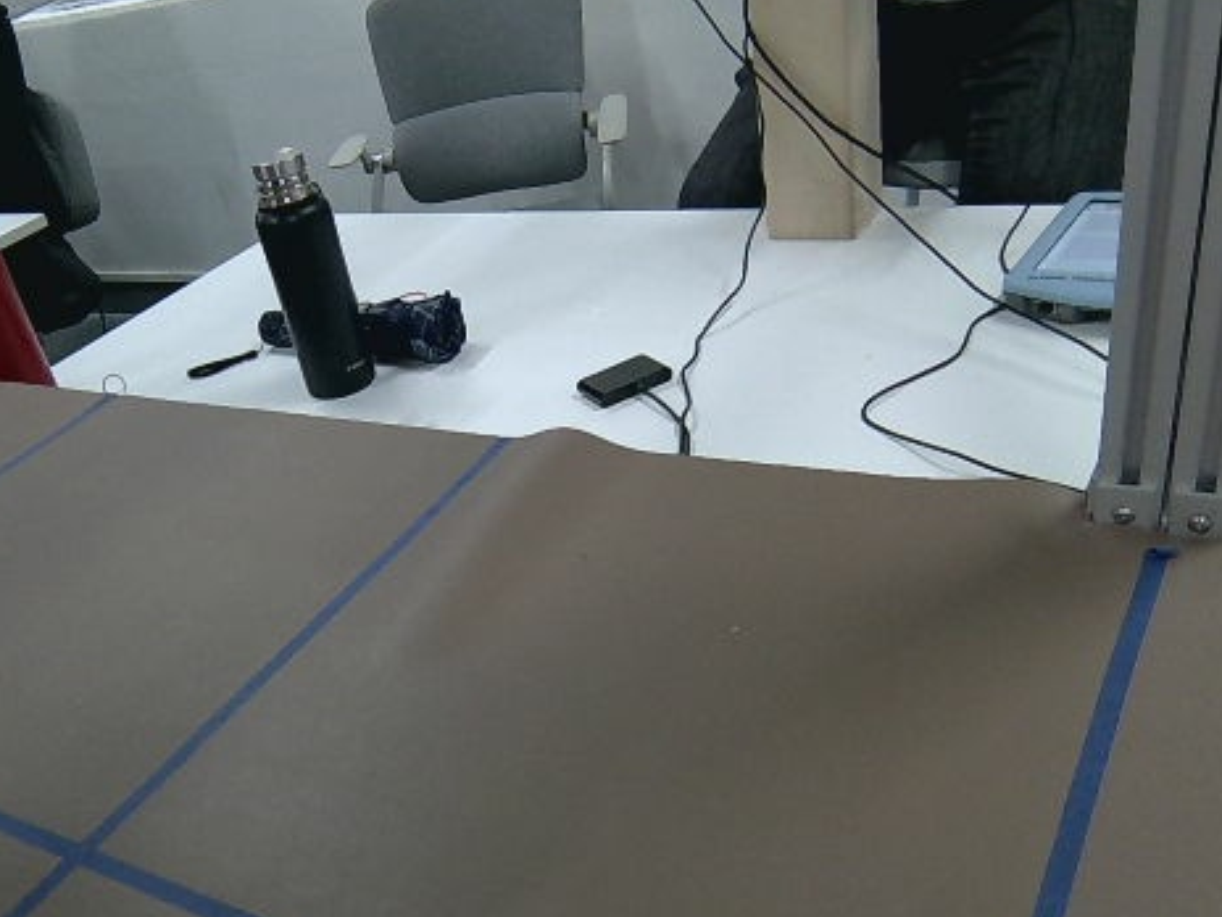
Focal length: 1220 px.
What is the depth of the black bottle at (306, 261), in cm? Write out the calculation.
Real size ≈ 22.1 cm
Opposite edges: (275, 163), (349, 393)
Size in pixels = sqrt((349 - 275)^2 + (393 - 163)^2) = 242 px
Depth = focal length * real size / size in pixels = 1220 * 22.1 / 242 = 111.4 cm
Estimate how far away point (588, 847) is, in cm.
50.9
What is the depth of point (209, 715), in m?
0.640
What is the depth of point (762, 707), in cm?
55.5
